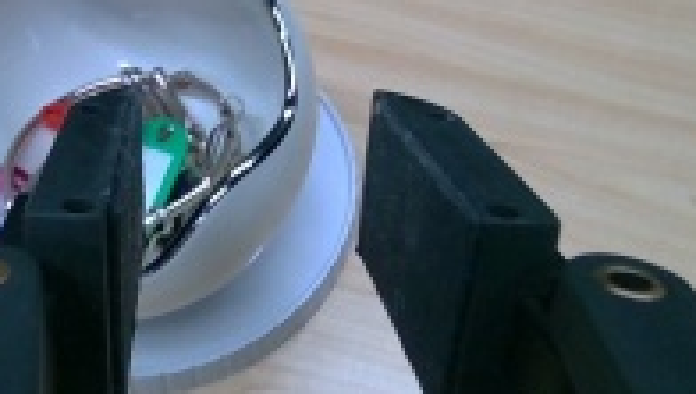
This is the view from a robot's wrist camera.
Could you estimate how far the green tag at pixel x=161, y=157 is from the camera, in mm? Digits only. 262
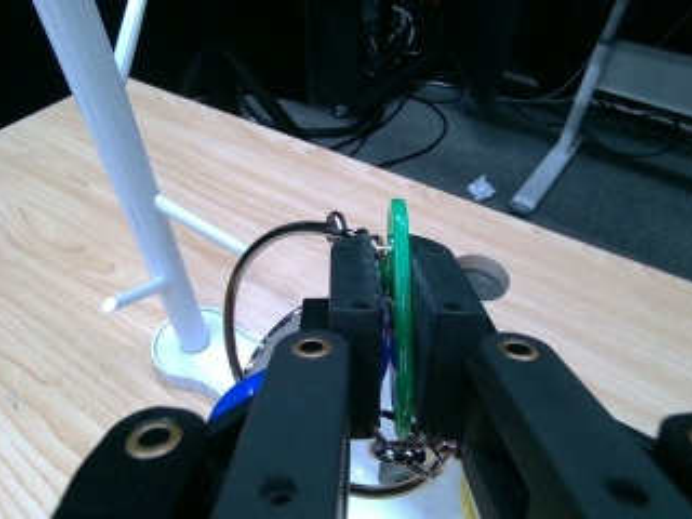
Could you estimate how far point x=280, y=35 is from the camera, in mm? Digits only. 1583
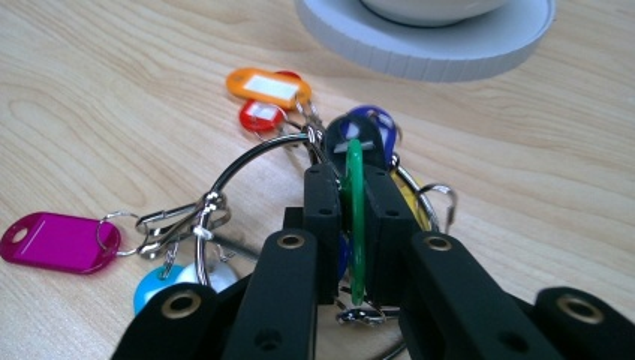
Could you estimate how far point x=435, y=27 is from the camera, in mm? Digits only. 187
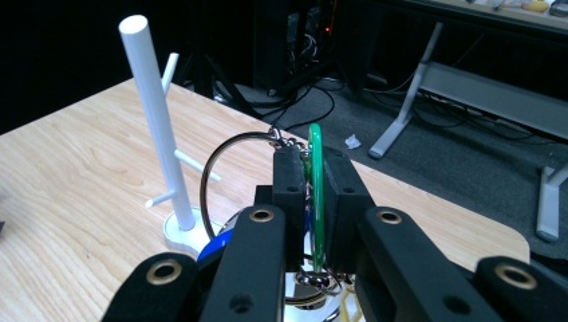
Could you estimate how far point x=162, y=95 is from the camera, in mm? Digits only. 253
